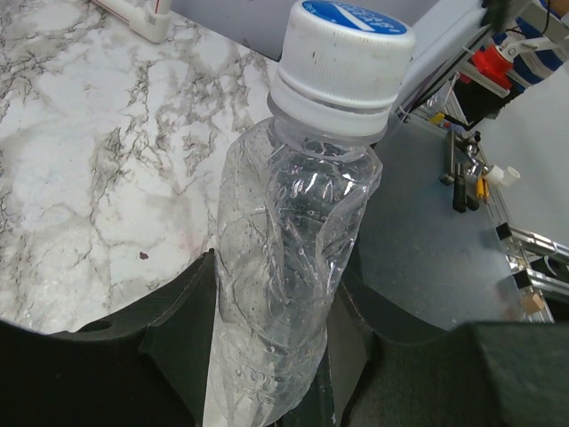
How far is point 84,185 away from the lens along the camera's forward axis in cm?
36.5

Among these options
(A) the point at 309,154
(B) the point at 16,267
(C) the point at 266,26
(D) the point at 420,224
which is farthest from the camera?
(C) the point at 266,26

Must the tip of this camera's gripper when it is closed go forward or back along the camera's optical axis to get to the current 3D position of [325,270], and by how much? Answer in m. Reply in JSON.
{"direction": "back", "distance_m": 0.046}

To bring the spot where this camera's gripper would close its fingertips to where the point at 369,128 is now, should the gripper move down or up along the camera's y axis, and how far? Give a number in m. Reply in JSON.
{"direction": "up", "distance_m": 0.040}

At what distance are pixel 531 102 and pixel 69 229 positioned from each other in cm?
234.9

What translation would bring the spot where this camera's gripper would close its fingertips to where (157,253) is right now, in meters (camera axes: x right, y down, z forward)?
(-0.130, 0.019, 0.217)

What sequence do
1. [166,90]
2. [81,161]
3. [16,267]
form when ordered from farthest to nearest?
[166,90] > [81,161] > [16,267]

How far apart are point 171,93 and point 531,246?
0.766 meters

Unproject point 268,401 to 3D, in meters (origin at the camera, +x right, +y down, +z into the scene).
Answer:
(-0.007, 0.072, 0.135)

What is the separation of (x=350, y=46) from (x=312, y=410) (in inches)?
14.80

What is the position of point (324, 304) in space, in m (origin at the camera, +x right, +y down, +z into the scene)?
(0.011, 0.027, 0.109)

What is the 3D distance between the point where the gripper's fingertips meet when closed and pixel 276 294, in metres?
0.045

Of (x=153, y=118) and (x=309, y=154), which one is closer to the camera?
(x=309, y=154)

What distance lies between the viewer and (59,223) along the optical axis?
334 millimetres

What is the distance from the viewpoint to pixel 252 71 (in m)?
0.614

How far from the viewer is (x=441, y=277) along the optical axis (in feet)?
1.869

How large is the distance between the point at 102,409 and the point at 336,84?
0.245 feet

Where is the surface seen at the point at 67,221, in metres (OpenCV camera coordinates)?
(-0.216, 0.004, 0.338)

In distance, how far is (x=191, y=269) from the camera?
4.88 inches

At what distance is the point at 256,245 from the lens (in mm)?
103

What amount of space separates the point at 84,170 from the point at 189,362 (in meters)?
0.349

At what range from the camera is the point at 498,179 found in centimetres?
77.6

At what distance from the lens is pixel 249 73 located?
0.606 m

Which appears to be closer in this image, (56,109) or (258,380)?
(258,380)

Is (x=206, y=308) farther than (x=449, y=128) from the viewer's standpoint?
No

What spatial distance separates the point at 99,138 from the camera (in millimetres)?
401
